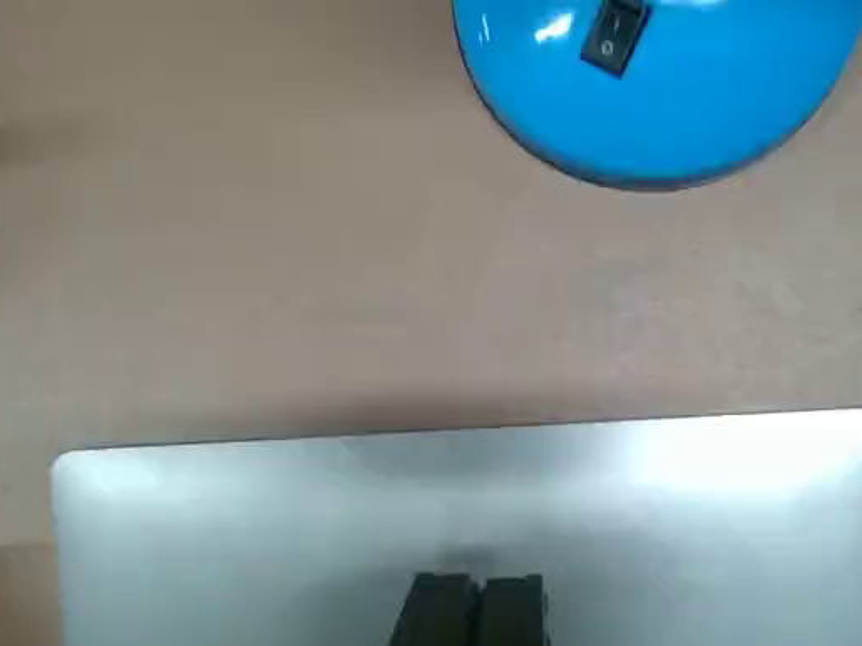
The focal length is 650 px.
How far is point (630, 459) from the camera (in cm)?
22.3
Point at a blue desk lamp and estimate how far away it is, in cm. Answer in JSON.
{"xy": [631, 92], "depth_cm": 20.9}
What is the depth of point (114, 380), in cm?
23.8
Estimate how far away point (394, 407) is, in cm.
23.2
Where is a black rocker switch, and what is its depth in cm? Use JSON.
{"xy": [616, 32], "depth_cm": 19.4}
